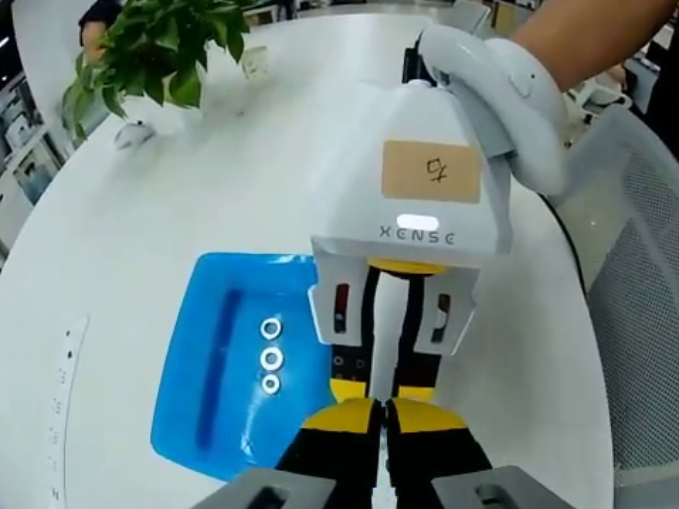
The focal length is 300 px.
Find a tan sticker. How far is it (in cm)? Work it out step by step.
Location: (421, 170)
Opposite edges: (383, 168), (480, 174)
Span in pixels = sqrt((480 - 383)^2 + (174 - 168)^2) = 97 px
Physical span: about 2.6 cm
Distance = focal length * physical span / span in pixels = 300 * 2.6 / 97 = 8.0 cm
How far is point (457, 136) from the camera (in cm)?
7.4
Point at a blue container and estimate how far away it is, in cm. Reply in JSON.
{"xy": [220, 426], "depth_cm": 18.8}
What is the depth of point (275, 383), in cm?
21.2
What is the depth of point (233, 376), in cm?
21.4
